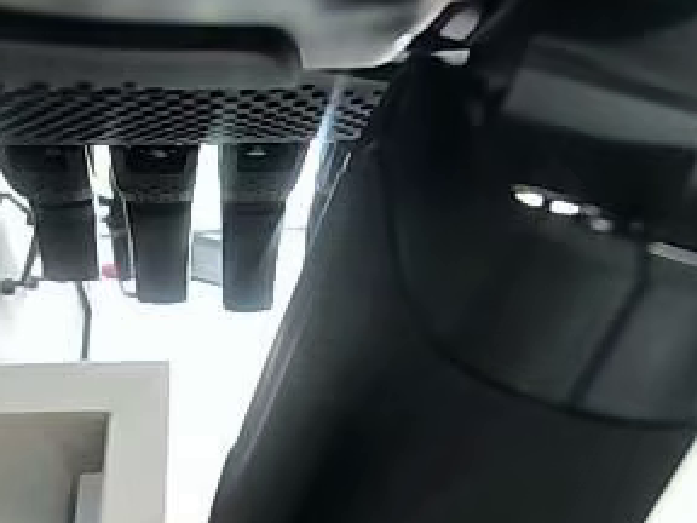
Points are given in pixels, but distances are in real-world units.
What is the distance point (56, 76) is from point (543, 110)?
1.73 inches

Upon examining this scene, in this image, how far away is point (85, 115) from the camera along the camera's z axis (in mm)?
81

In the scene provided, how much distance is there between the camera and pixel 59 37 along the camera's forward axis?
6.3 cm

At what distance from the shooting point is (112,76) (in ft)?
0.237

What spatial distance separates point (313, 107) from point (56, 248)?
122 mm

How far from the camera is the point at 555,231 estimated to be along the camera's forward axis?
0.196ft

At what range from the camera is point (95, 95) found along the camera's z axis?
0.250 feet

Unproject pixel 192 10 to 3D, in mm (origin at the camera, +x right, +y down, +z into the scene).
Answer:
(-13, -21, 60)

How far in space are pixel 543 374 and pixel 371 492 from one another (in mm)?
18

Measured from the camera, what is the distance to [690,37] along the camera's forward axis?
0.059 meters

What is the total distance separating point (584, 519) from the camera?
68 millimetres

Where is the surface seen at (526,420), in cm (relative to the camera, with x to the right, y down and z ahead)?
(1.4, 1.3, 6.4)

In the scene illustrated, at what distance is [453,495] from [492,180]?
2.8 centimetres

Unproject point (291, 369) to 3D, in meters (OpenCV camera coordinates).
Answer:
(-0.006, 0.010, 0.070)

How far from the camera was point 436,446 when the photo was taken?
0.214ft

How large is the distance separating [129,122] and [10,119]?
14 millimetres

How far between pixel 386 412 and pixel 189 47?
3.7 centimetres

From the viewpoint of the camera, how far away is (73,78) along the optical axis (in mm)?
69
